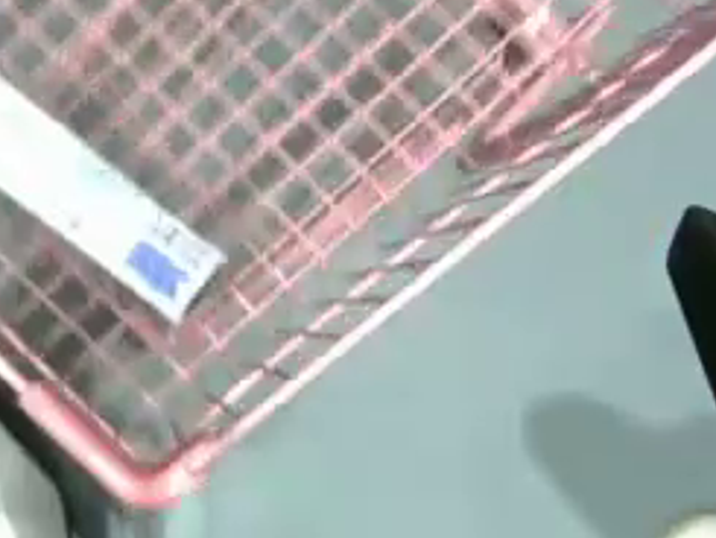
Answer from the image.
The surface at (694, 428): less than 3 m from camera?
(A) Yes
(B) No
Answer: (A)
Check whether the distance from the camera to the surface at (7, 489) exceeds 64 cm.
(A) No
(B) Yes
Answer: (B)
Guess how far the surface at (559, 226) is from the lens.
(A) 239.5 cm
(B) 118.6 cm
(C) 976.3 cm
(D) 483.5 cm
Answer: (B)
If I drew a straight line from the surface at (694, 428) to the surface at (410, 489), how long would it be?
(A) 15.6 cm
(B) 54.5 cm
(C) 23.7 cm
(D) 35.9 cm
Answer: (D)
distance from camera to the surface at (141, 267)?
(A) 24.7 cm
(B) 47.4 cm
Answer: (B)
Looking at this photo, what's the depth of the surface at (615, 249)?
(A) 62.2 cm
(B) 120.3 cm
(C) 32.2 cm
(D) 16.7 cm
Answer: (B)
